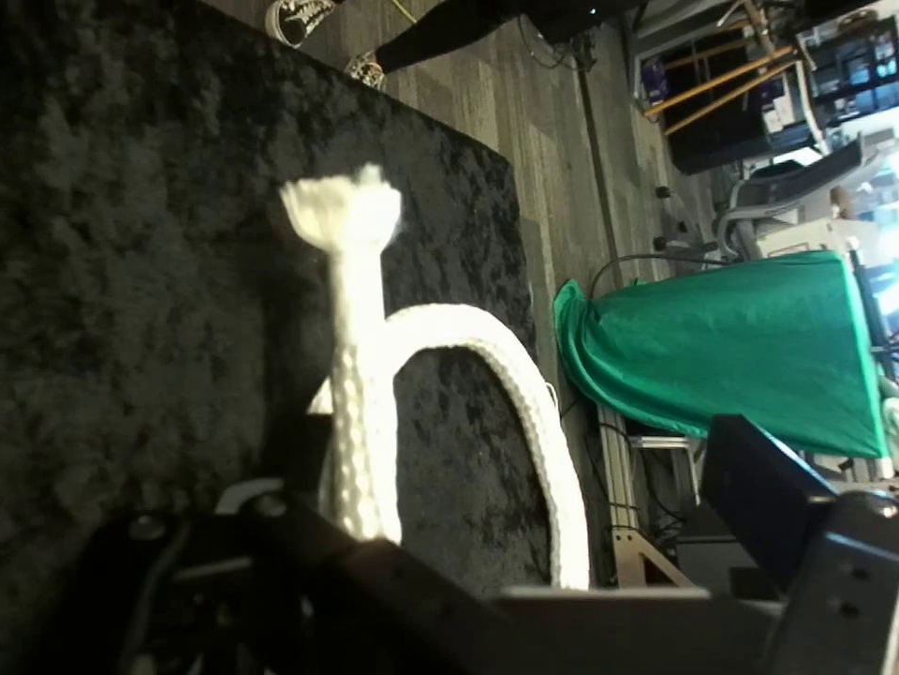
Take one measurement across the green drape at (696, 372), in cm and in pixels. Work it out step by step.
Actual span ≈ 75.2 cm
Edge pixels: (577, 387), (870, 352)
Apparent span = √((870 − 577)² + (387 − 352)²) = 295 px
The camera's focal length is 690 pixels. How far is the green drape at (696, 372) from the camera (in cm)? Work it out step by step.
Distance = focal length × actual span / apparent span = 690 × 75.2 / 295 = 175.9 cm
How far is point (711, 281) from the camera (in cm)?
175.6
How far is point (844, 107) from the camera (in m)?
3.399
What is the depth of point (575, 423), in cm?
217.4
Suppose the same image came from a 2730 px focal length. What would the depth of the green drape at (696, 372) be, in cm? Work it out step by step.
Distance = focal length × actual span / apparent span = 2730 × 75.2 / 295 = 695.9 cm
